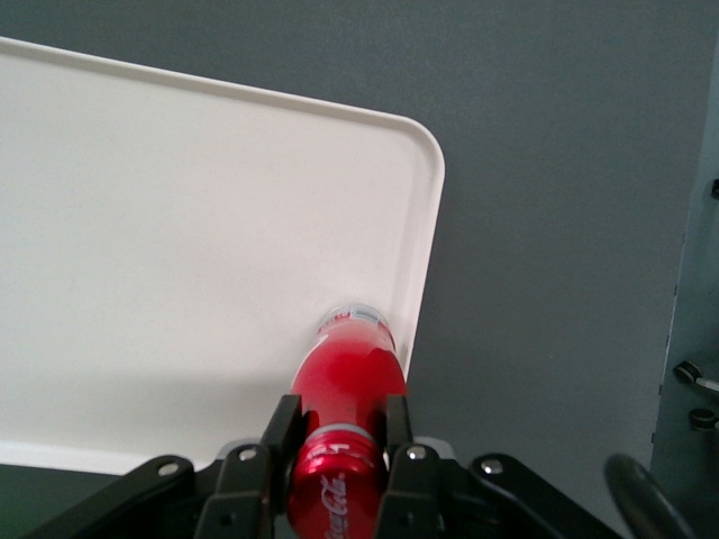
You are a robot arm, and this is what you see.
The distance between the lens and the tray at (169, 248) is 274 mm.
A string stretched from the tray at (169, 248) to pixel (355, 201) would measure 122 mm.
The camera sees the bottle at (346, 387) at a depth of 147 mm.
The picture puts pixel (142, 165) at a depth of 266 mm.
The distance between the camera and pixel (279, 407) comes out to 141 mm.
Of the two, pixel (469, 398) and pixel (171, 18), the farther is pixel (469, 398).
The vector from the bottle at (346, 387) to pixel (469, 398) has a length of 183 mm.
From where the picture was taken, pixel (355, 201) is about 282 mm away.
